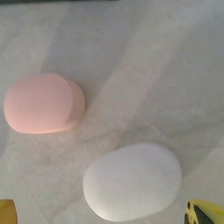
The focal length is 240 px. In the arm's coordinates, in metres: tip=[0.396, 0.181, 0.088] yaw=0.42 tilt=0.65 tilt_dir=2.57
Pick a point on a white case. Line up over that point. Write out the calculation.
White case: pixel (132, 182)
Spot straight below the gripper: (132, 188)
Error right in the image ≈ -0.001 m
Error up in the image ≈ 0.004 m
Image right, in the arm's axes = (cos(yaw), sin(yaw)) = (cos(0.42), sin(0.42)) = (0.913, 0.408)
Image up, in the arm's axes = (-sin(yaw), cos(yaw)) = (-0.408, 0.913)
Move = error right × image right + error up × image up = -0.001 × (0.913, 0.408) + 0.004 × (-0.408, 0.913) = (-0.003, 0.003) m
New position = tip + move = (0.396, 0.181) + (-0.003, 0.003) = (0.393, 0.184) m
Length of the move = √((-0.003)² + 0.003²) = 0.004 m
Lined up before the move (within 0.02 m)? 0.004 < 0.02, so yes
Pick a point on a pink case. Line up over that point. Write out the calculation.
Pink case: pixel (44, 103)
Spot straight below the gripper: (132, 188)
Error right in the image ≈ -0.060 m
Error up in the image ≈ 0.052 m
Image right, in the arm's axes = (cos(yaw), sin(yaw)) = (cos(0.42), sin(0.42)) = (0.913, 0.408)
Image up, in the arm's axes = (-sin(yaw), cos(yaw)) = (-0.408, 0.913)
Move = error right × image right + error up × image up = -0.060 × (0.913, 0.408) + 0.052 × (-0.408, 0.913) = (-0.076, 0.023) m
New position = tip + move = (0.396, 0.181) + (-0.076, 0.023) = (0.320, 0.204) m
Length of the move = √((-0.076)² + 0.023²) = 0.079 m
Lined up before the move (within 0.02 m)? 0.079 ≥ 0.02, so no
